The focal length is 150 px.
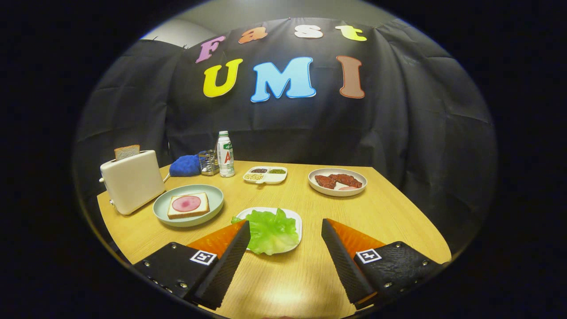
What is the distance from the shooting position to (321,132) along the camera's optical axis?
71.6 centimetres

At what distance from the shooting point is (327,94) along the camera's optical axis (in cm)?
63.5

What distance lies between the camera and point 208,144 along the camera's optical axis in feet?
2.731

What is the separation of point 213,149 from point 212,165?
1.052ft

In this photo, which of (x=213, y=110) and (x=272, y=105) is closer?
(x=272, y=105)

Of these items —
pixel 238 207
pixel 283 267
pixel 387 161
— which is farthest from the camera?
pixel 387 161

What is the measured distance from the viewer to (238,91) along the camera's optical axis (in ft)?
2.326

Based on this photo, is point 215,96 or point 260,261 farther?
point 215,96

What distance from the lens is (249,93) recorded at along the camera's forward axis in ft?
2.306

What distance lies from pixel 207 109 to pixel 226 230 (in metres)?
0.936

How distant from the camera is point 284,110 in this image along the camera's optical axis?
697 mm

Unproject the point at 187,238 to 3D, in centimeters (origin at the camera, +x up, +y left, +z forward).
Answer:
(-16.4, 19.6, 19.6)

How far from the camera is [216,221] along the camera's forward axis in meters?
0.272

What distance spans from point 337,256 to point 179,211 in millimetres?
336

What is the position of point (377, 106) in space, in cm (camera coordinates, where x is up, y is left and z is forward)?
(36.6, -49.0, 62.4)

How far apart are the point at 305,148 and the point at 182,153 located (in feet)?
2.992

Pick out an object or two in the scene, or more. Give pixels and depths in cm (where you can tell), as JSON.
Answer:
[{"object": "leafy greens", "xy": [271, 230]}, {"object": "toaster", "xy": [132, 181]}, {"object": "pale green plate", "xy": [212, 208]}, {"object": "round pink slice", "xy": [186, 203], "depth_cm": 28.7}, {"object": "worktop", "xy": [398, 212], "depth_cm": 28.2}]

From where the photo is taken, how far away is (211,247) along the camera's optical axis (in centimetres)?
8.1
